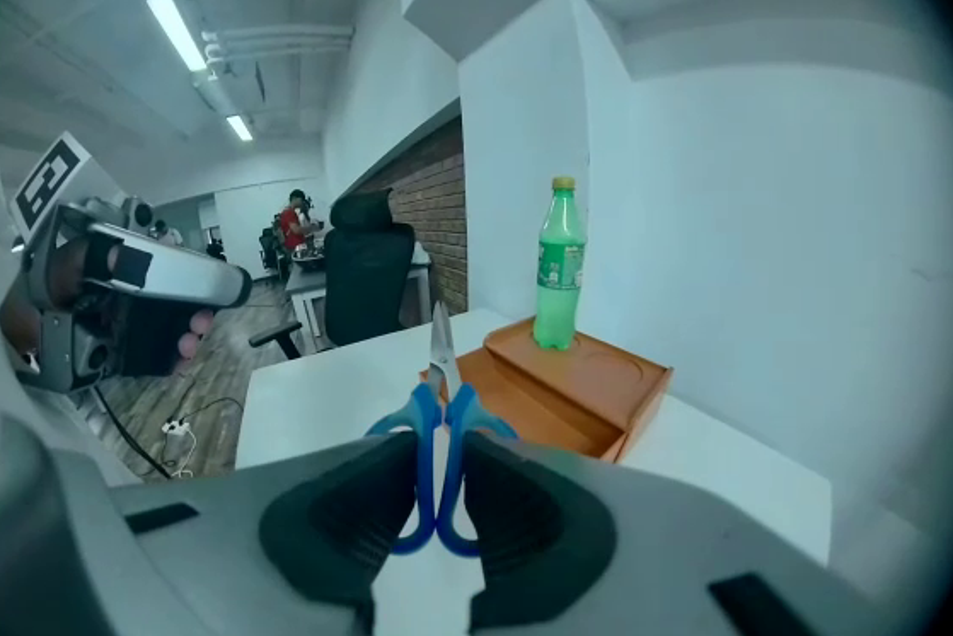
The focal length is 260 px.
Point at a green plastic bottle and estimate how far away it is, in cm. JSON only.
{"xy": [565, 232], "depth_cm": 29.9}
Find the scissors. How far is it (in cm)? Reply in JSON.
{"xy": [466, 415], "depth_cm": 11.6}
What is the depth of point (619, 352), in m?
0.330
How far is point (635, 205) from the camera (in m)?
0.332
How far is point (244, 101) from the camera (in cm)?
249.1
